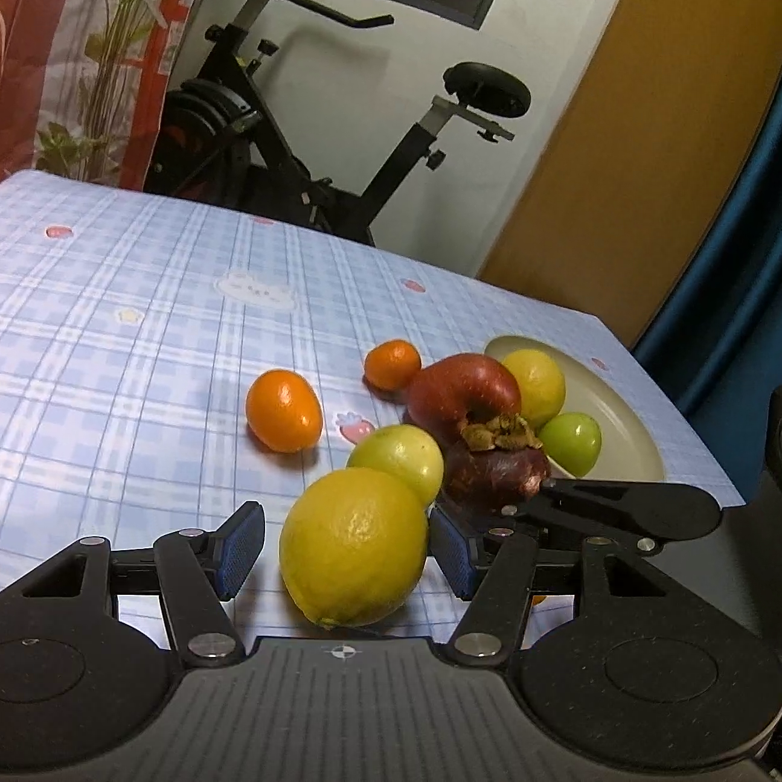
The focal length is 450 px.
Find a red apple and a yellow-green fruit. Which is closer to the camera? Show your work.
Red apple: pixel (465, 384), depth ~ 24.7 cm
Yellow-green fruit: pixel (398, 459), depth ~ 19.9 cm
Comparison: 19.9 < 24.7
Closer: yellow-green fruit
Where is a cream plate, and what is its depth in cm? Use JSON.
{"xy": [613, 396], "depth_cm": 39.0}
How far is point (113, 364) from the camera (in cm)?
23.3
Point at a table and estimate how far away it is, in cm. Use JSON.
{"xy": [51, 372], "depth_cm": 21.1}
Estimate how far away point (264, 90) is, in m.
1.170
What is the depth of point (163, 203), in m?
0.423
